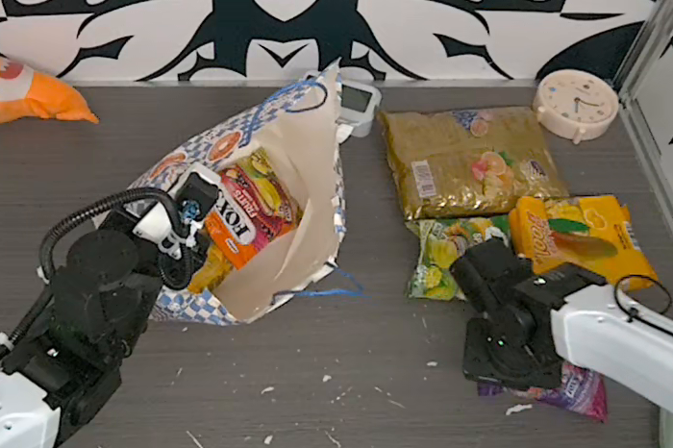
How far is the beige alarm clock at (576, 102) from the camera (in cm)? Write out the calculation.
Edge pixels: (547, 74), (604, 131)
Physical size ≈ 13.1 cm
Size in pixels = √((604 - 547)² + (131 - 74)²) = 81 px
Focal length ≈ 730 px
Distance from the camera = focal length × physical size / size in pixels = 730 × 13.1 / 81 = 118.1 cm
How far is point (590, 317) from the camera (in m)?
0.595
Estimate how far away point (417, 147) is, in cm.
109.4
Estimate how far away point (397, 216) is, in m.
1.044
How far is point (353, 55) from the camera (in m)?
1.245
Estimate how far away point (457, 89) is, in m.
1.232
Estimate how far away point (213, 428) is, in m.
0.876
